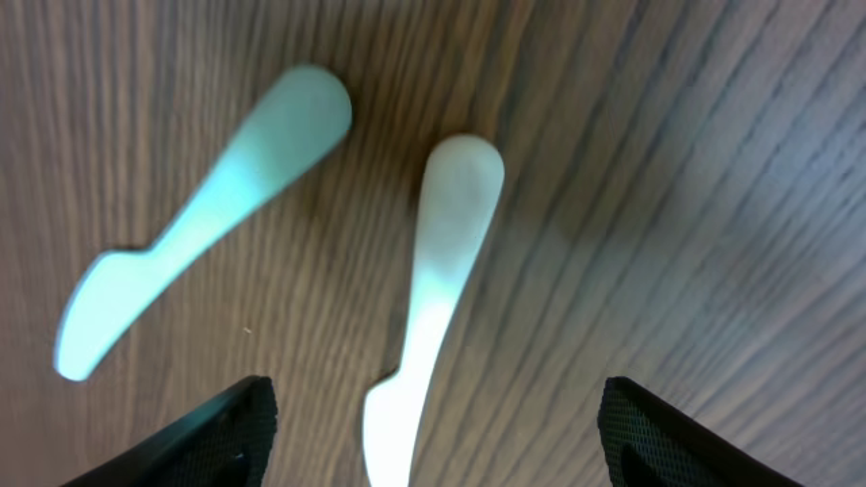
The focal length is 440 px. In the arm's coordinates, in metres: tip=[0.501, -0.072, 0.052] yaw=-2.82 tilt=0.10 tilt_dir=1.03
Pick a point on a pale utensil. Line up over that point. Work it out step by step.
Pale utensil: pixel (292, 129)
Spot straight below the gripper: (443, 267)
Gap right in the picture: about -0.043 m
Gap up in the picture: about 0.044 m
Picture right, in the arm's axes = (cos(yaw), sin(yaw)) = (cos(-2.82), sin(-2.82)) = (-0.949, -0.316)
Picture up, in the arm's axes = (-sin(yaw), cos(yaw)) = (0.316, -0.949)
Move = gap right * picture right + gap up * picture up = -0.043 * (-0.949, -0.316) + 0.044 * (0.316, -0.949) = (0.055, -0.028) m
Target = tip + move = (0.501, -0.072) + (0.055, -0.028) = (0.556, -0.100) m
Distance to move = sqrt(0.055^2 + (-0.028)^2) = 0.062 m
Lined up before moving (within 0.02 m)? 0.062 >= 0.02, so no
